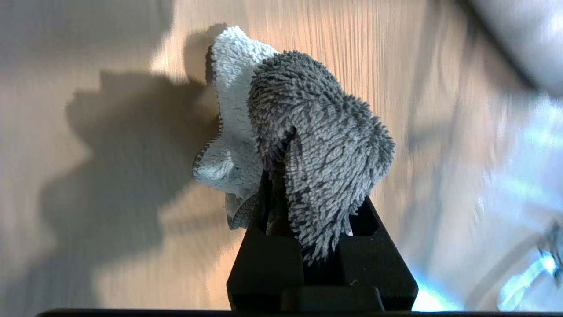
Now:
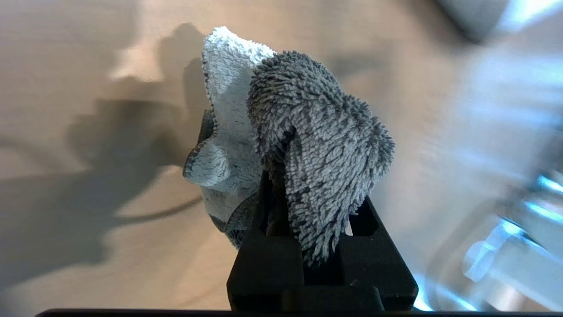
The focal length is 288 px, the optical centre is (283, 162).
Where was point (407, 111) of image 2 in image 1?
[469, 165]
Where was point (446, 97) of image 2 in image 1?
[506, 148]
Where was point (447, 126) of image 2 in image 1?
[503, 173]
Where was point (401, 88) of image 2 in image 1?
[467, 145]
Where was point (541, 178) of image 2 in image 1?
out of view
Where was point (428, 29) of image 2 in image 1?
[499, 90]
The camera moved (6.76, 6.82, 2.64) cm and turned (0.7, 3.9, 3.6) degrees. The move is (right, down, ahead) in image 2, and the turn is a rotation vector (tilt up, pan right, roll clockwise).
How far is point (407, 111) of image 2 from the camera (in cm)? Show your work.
In image 1: (469, 165)
Lens distortion: small
Corrected for the turn = (469, 165) rotated by (-0.7, -3.9, -3.6) degrees = (442, 158)
Parallax in y = 158 − 111 = 47 px
Pixels from centre = 158 − 162 = -4 px
Depth = (focal length × move down − pixels from centre × move ahead) ÷ parallax = (288 × 6.82 − (-4) × 2.64) ÷ 47 = (1964.16 − (-10.56)) ÷ 47 = 1974.72 ÷ 47 = 42.0 cm
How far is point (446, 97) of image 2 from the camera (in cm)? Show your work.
In image 1: (506, 148)
Lens distortion: small
Corrected for the turn = (506, 148) rotated by (-0.7, -3.9, -3.6) degrees = (475, 139)
Parallax in y = 139 − 97 = 42 px
Pixels from centre = 139 − 162 = -23 px
Depth = (focal length × move down − pixels from centre × move ahead) ÷ parallax = (288 × 6.82 − (-23) × 2.64) ÷ 42 = (1964.16 − (-60.72)) ÷ 42 = 2024.88 ÷ 42 = 48.2 cm
